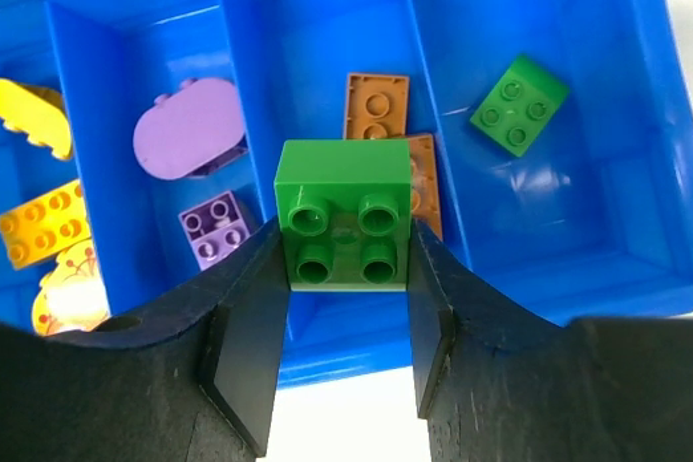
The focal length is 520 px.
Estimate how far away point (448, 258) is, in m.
0.111
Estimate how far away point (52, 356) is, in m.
0.041
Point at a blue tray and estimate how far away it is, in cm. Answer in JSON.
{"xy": [570, 280], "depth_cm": 23.6}
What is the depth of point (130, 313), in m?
0.080
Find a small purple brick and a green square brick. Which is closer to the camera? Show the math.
Small purple brick: pixel (215, 225), depth: about 27.5 cm
Green square brick: pixel (343, 210), depth: about 12.8 cm
Compare the depths: 12.8 < 27.5
Answer: green square brick
